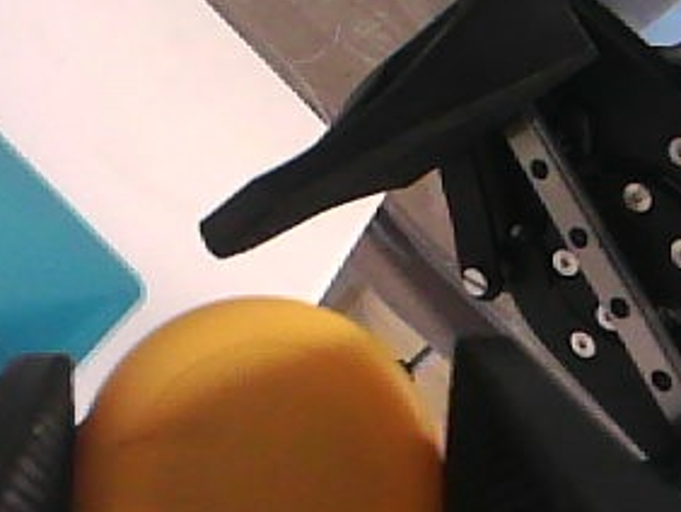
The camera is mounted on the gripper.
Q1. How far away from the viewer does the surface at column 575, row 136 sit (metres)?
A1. about 0.229m

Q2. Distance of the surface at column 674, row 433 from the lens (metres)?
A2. about 0.231m

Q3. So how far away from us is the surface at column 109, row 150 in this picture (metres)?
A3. about 0.833m

